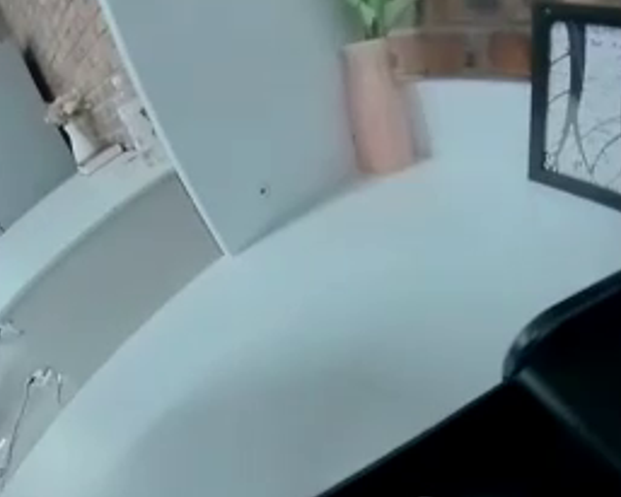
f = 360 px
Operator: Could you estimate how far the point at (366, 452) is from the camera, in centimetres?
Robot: 16.6 cm
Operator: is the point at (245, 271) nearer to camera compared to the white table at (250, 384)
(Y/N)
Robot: N
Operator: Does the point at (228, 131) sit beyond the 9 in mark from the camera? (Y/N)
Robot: Y
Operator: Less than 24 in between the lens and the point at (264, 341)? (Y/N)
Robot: Y
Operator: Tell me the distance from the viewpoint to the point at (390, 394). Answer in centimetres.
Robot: 18.8 cm
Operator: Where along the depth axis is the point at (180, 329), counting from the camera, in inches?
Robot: 12.4 in
